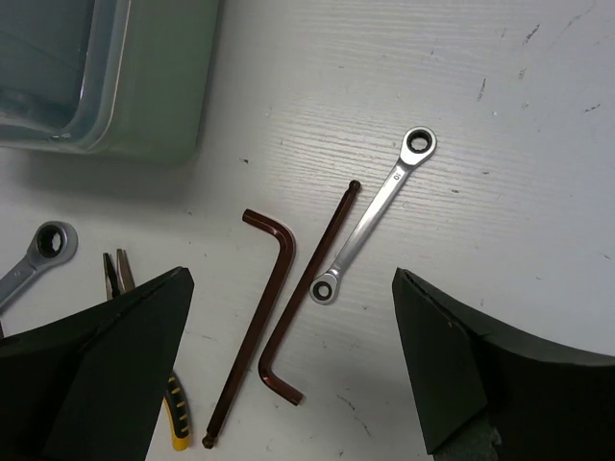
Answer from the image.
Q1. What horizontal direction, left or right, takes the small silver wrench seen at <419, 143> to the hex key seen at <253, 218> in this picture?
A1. left

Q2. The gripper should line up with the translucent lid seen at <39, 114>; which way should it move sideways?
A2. left

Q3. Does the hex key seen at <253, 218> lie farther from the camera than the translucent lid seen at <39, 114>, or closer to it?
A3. farther

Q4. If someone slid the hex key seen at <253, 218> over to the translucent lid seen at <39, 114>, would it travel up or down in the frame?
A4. up

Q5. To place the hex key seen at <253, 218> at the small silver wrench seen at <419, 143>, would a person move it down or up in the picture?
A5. up

